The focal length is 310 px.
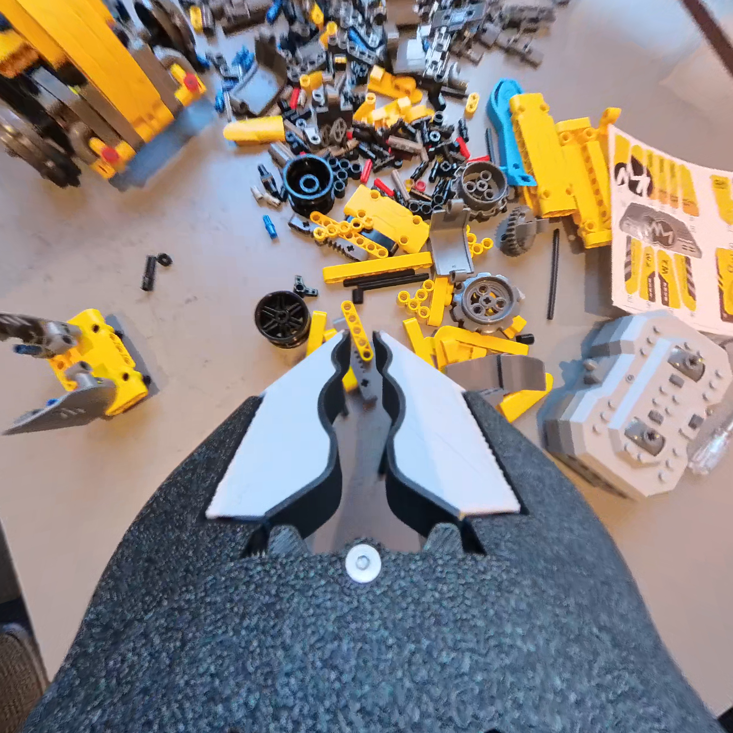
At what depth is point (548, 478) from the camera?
71 millimetres

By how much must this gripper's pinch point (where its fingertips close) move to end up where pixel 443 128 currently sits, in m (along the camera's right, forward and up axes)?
(0.053, 0.059, 0.149)

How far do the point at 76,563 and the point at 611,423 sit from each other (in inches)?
11.59

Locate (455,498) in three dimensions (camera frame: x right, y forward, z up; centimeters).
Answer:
(1.9, 6.6, -2.8)

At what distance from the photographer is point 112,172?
0.184m

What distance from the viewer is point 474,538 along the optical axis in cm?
6.0

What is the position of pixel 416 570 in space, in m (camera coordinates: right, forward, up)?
(0.008, 0.051, -0.034)

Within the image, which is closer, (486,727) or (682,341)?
(486,727)

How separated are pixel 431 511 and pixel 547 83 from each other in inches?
12.64

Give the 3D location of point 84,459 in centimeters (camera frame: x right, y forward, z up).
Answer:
(-16.0, 17.4, -5.3)

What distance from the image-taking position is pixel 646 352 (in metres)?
0.167

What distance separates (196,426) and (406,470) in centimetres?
15.4

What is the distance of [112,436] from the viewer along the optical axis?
177 millimetres

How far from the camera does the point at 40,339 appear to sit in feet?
0.527

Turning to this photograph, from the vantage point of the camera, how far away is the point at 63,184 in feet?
0.640

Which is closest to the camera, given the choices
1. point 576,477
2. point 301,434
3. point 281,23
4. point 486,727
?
point 486,727

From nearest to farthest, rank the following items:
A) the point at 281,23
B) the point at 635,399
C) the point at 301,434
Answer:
the point at 301,434, the point at 635,399, the point at 281,23

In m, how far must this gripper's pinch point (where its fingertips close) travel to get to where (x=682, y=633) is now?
0.250

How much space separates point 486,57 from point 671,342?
0.793ft

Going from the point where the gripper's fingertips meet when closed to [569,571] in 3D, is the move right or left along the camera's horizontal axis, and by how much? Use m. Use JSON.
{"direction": "right", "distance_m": 0.036}

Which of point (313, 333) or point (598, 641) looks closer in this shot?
point (598, 641)

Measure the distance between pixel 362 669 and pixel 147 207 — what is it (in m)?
0.256

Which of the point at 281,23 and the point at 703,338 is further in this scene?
the point at 281,23

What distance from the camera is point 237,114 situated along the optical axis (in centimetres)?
20.7

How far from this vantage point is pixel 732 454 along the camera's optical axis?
197 millimetres

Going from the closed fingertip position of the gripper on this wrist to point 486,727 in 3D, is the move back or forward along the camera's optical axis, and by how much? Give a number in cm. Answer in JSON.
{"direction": "back", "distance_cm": 11.6}

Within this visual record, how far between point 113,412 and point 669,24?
0.493 meters
